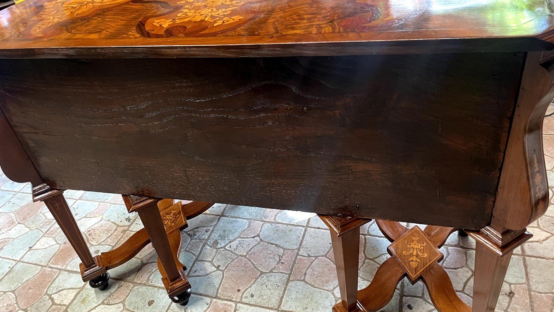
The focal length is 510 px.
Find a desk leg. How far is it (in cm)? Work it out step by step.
Pixel: (163, 250)
Endpoints: (141, 198), (185, 304)
Span in pixels = √((185 − 141)² + (304 − 198)²) = 115 px
Actual span ≈ 29.2 cm
Depth = focal length × actual span / span in pixels = 510 × 29.2 / 115 = 129.5 cm
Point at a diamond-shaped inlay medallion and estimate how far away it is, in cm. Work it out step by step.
Pixel: (415, 252)
Endpoints: (401, 236), (427, 267)
Span in pixels = √((427 − 401)² + (267 − 236)²) = 40 px
Actual span ≈ 10.6 cm
Depth = focal length × actual span / span in pixels = 510 × 10.6 / 40 = 135.2 cm
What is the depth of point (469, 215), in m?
0.864
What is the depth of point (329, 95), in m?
0.821
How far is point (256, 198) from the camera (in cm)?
98.6
